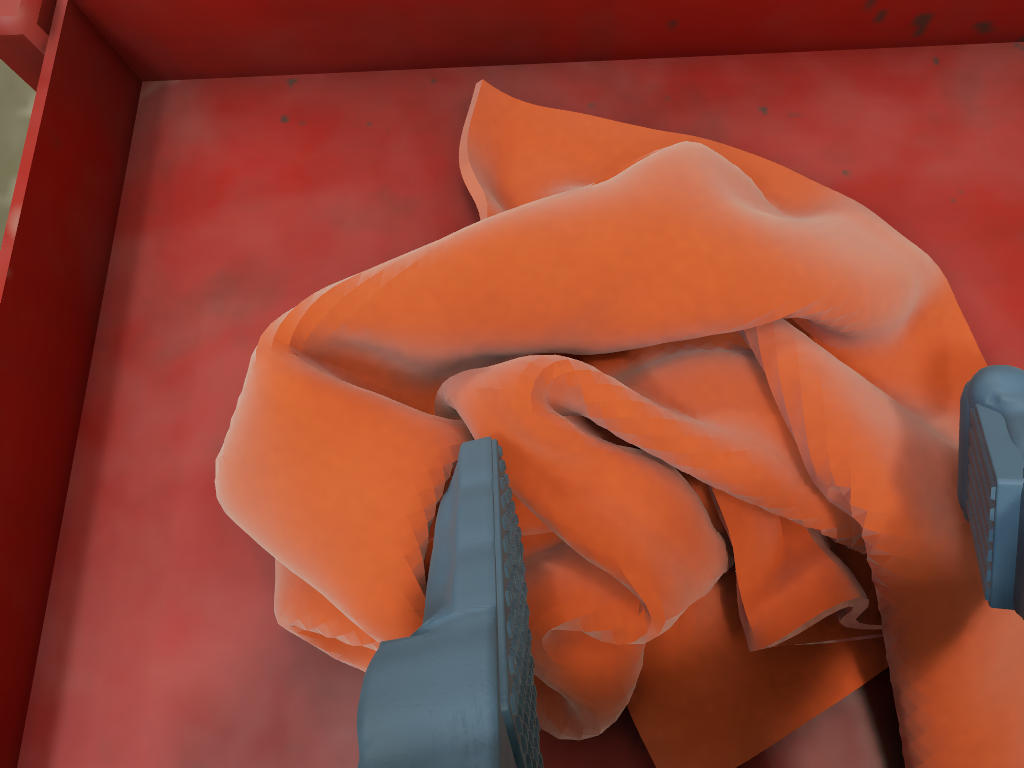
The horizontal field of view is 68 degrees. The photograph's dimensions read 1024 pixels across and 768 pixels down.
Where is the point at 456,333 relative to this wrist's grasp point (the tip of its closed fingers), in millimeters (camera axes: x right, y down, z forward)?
(-16, -43, 11)

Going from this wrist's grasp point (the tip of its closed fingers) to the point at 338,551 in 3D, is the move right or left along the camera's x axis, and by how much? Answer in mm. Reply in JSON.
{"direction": "left", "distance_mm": 45}

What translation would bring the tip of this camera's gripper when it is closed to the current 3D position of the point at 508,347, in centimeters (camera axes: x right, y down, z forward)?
(-0.1, -4.0, 1.8)

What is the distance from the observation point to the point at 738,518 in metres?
0.206

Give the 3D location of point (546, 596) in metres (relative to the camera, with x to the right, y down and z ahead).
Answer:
(0.009, 0.054, 0.192)

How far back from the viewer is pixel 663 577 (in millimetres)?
190

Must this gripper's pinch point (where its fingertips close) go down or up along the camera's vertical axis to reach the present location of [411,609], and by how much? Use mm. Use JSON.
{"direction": "down", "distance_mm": 29}

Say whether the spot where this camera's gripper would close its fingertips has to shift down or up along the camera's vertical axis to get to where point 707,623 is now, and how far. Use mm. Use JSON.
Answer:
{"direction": "down", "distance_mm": 41}

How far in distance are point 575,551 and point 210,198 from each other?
0.645ft

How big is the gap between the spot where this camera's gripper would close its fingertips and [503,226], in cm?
7.3

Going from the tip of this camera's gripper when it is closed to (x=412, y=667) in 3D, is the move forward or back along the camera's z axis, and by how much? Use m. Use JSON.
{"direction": "back", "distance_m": 0.081}

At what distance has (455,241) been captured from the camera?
0.688ft

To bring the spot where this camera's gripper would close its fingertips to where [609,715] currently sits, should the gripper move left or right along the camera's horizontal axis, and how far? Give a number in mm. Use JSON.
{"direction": "right", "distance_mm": 26}

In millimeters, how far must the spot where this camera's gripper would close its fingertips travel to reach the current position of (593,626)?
40

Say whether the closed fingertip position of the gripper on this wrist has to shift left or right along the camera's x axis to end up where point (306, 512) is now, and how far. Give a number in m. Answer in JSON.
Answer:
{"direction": "left", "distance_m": 0.054}

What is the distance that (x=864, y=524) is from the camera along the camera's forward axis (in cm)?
18.2

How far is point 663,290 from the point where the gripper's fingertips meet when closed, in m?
0.069

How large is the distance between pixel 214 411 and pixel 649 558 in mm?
162

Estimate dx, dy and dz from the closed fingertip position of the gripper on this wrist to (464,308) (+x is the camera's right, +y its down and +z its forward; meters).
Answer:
(-0.013, -0.050, 0.006)

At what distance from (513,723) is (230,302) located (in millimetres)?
210
